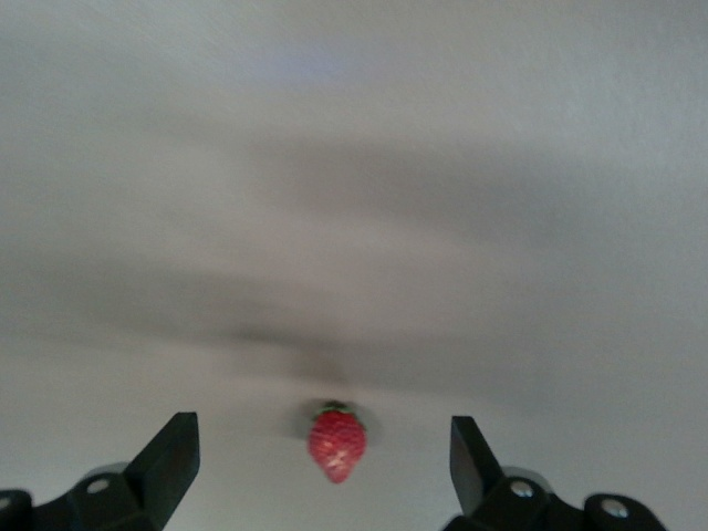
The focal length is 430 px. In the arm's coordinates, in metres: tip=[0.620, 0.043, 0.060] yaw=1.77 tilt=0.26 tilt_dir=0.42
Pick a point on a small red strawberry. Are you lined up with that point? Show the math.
Small red strawberry: pixel (337, 434)
Spot straight below the gripper: (327, 341)
Gap right in the image ~ 0.003 m
Gap up in the image ~ -0.046 m
Image right, in the arm's axes = (cos(yaw), sin(yaw)) = (cos(1.77), sin(1.77)) = (-0.198, 0.980)
Image up, in the arm's axes = (-sin(yaw), cos(yaw)) = (-0.980, -0.198)
Move = gap right * image right + gap up * image up = 0.003 * (-0.198, 0.980) + (-0.046) * (-0.980, -0.198) = (0.044, 0.012) m
Target = tip + move = (0.620, 0.043) + (0.044, 0.012) = (0.664, 0.055) m
Distance to move = sqrt(0.044**2 + 0.012**2) = 0.046 m
Lined up (within 0.02 m)? 0.046 >= 0.02, so no
